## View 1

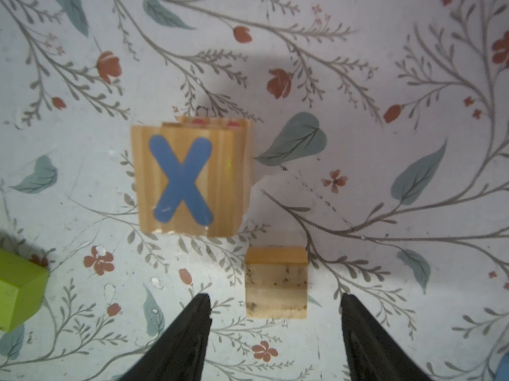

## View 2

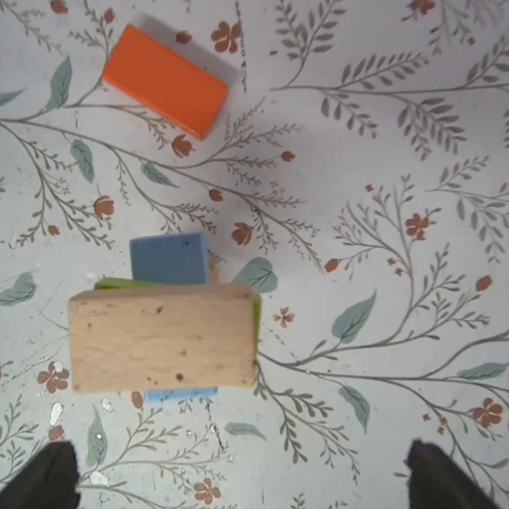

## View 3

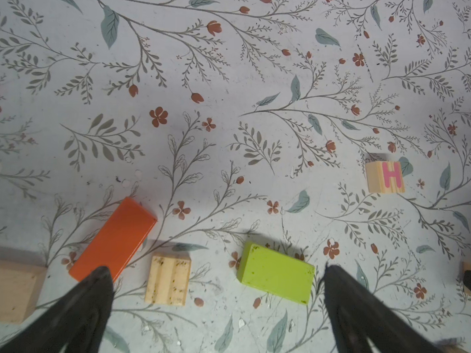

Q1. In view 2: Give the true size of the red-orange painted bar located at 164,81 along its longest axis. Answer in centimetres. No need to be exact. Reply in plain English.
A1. I'd guess 6 centimetres.

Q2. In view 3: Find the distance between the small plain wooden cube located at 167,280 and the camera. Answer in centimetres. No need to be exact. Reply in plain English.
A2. The depth is 17 centimetres.

